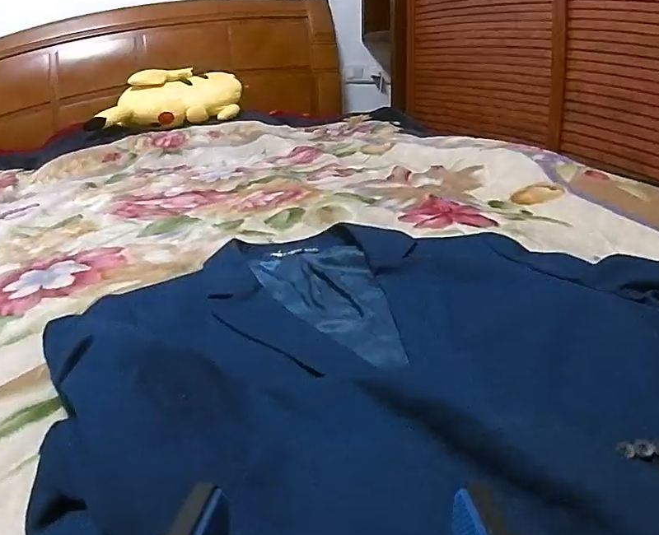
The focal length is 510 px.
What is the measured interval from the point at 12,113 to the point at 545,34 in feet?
5.384

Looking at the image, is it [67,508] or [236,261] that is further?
[236,261]

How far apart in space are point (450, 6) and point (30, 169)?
4.395 ft

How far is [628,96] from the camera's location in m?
0.894

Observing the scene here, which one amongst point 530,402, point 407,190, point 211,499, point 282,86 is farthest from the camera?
point 282,86

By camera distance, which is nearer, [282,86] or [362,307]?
[362,307]

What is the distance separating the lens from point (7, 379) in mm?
349

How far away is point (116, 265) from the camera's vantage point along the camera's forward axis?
0.572 metres

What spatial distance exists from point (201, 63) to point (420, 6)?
780 mm

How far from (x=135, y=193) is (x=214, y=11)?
109.4 cm

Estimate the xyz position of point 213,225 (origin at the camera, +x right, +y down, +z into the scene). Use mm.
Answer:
(-163, -62, 705)

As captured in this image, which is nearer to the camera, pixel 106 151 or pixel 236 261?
pixel 236 261

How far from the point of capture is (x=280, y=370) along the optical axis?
0.342 meters

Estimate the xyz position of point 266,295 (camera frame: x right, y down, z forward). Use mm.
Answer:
(-57, 25, 460)

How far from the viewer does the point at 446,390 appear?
29.2cm

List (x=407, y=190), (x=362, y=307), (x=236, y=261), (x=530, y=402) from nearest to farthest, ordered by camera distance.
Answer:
(x=530, y=402) < (x=362, y=307) < (x=236, y=261) < (x=407, y=190)

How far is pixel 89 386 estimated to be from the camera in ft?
0.893

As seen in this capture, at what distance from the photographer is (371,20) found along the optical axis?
1.957m

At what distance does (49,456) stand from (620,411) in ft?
1.121

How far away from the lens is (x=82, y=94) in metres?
1.549

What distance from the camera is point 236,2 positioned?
1730mm

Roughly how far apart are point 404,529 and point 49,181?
130.3 cm

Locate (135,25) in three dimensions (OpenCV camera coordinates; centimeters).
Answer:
(-69.2, -90.9, 160.2)
